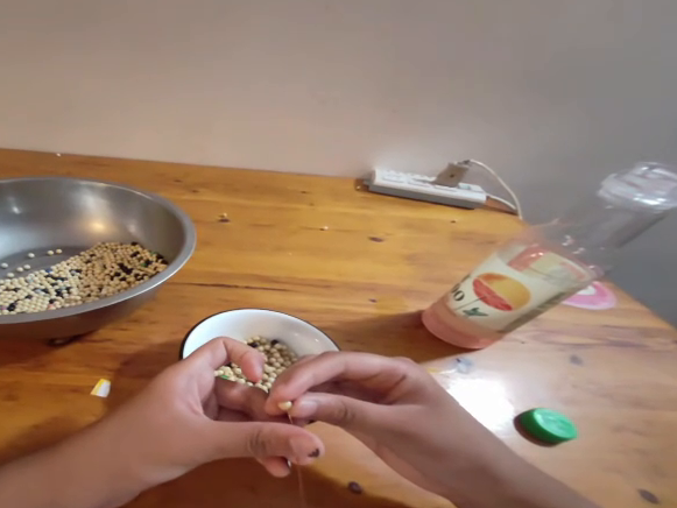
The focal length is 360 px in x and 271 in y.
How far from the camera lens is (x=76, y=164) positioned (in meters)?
0.50

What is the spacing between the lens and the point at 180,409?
0.454ft

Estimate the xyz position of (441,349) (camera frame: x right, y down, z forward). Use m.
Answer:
(0.087, 0.115, 0.372)

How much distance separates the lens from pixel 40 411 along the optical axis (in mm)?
171

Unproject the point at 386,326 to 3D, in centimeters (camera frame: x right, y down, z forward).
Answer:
(4.2, 9.0, 37.2)

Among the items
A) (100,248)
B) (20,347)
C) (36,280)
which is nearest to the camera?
(20,347)

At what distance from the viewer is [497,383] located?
0.35 metres

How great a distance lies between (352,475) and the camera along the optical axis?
0.23 metres

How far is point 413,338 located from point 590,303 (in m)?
0.25

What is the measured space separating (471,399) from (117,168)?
0.60 meters

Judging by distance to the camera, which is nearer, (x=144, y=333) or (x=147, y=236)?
(x=144, y=333)

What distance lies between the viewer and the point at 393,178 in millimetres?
686

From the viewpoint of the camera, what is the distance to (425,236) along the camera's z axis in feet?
1.87

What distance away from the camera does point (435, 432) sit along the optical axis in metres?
0.17

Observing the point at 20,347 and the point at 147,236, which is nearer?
the point at 20,347

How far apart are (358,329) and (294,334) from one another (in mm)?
85

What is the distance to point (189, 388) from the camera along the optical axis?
0.486 ft

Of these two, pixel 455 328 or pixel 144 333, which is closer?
pixel 144 333

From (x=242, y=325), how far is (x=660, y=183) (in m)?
0.27

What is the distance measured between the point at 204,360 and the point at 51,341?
16.0 centimetres

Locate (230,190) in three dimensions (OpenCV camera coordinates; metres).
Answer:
(-0.157, -0.128, 0.550)

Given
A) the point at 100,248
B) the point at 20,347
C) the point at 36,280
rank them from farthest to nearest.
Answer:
the point at 100,248 → the point at 36,280 → the point at 20,347

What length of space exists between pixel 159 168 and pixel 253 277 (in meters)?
0.36
